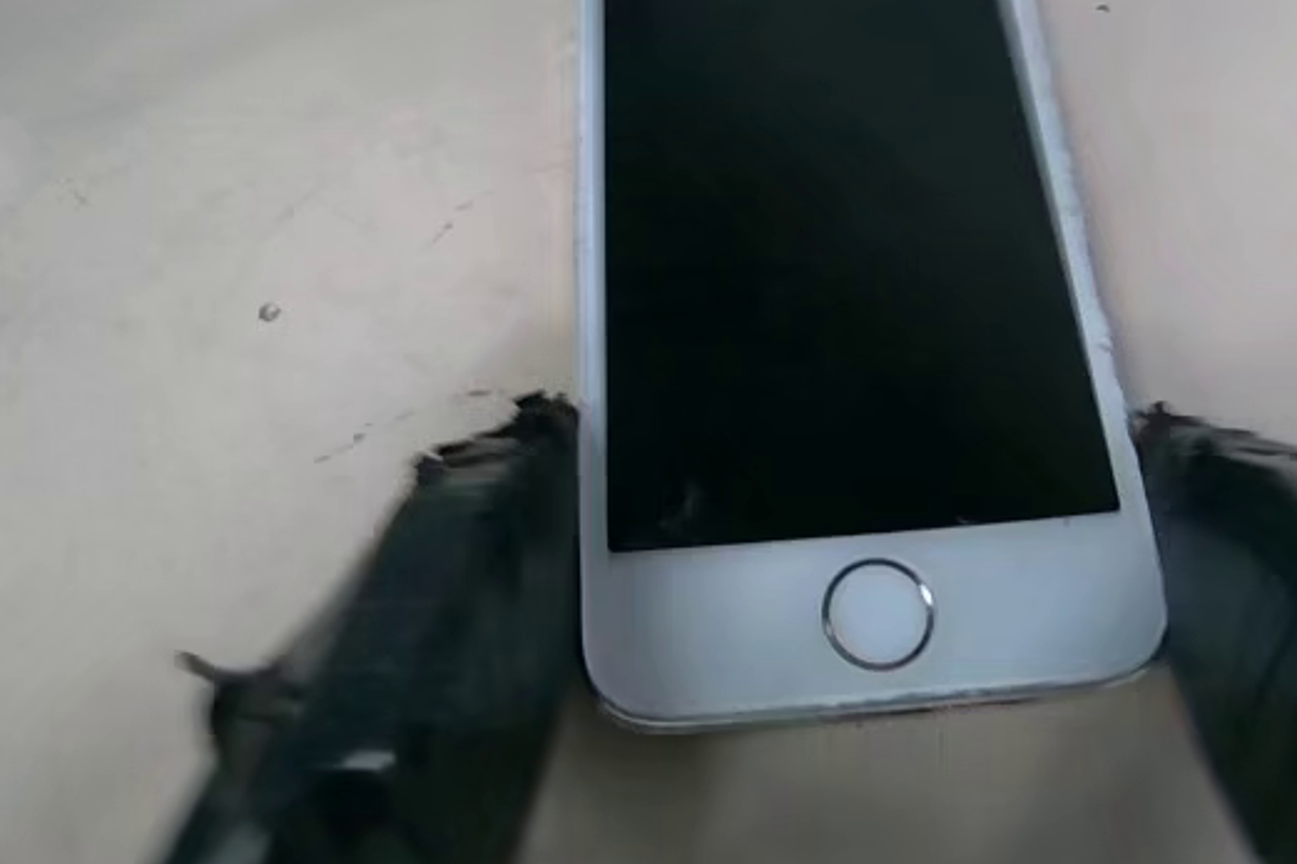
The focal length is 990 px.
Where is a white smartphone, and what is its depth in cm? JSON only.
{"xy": [862, 486], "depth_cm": 9.2}
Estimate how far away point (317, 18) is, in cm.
12.2
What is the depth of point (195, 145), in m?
0.116
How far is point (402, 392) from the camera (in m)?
0.104
